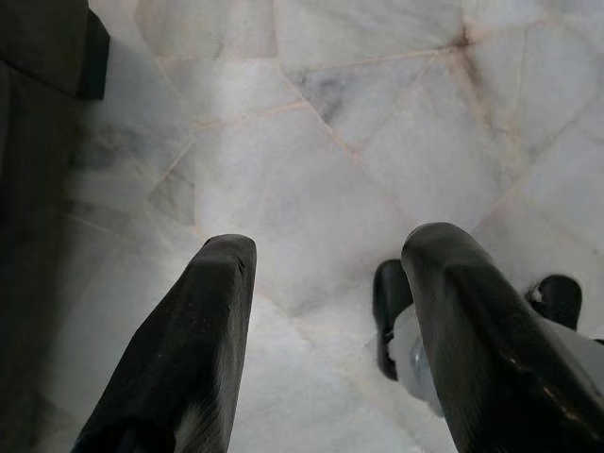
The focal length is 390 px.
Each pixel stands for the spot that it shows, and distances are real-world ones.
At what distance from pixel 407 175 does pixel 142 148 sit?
18.08 inches

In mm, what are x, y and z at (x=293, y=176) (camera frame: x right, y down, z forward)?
(-24, -81, 654)

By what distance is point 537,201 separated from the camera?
0.631 metres

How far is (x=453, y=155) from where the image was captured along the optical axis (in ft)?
2.090

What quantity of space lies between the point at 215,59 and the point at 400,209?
0.408 meters

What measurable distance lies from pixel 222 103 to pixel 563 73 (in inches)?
22.28

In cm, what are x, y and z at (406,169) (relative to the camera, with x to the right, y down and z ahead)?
(16.6, -9.1, 64.2)

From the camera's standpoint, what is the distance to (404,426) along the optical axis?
0.639m

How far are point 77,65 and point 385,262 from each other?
1.833ft

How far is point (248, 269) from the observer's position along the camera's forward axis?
92 mm

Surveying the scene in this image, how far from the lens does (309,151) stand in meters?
0.652

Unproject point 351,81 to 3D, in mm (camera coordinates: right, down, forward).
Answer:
(75, -239, 645)

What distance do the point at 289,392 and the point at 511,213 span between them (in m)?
0.480

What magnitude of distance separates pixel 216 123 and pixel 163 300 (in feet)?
2.081

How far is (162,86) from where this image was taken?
26.28 inches

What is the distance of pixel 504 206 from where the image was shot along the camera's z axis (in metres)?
0.635

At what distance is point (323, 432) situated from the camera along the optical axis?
0.653 meters

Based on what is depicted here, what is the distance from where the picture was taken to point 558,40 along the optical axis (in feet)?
2.042
